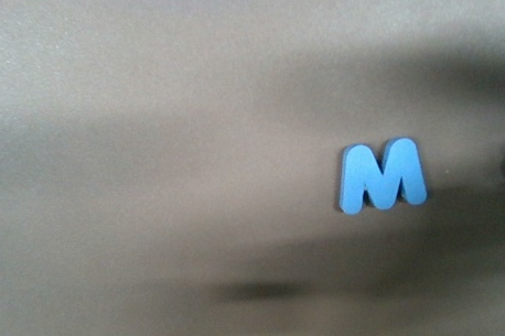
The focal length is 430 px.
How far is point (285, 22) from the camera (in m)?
0.179
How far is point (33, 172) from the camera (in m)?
0.197
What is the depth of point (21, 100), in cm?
18.7
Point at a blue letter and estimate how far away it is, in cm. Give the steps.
Location: (400, 174)
Opposite edges: (342, 181), (420, 169)
Span in pixels = √((420 - 342)² + (181 - 169)²) = 79 px
Physical span ≈ 3.5 cm
Depth = focal length · physical span / span in pixels = 430 · 3.5 / 79 = 19.1 cm
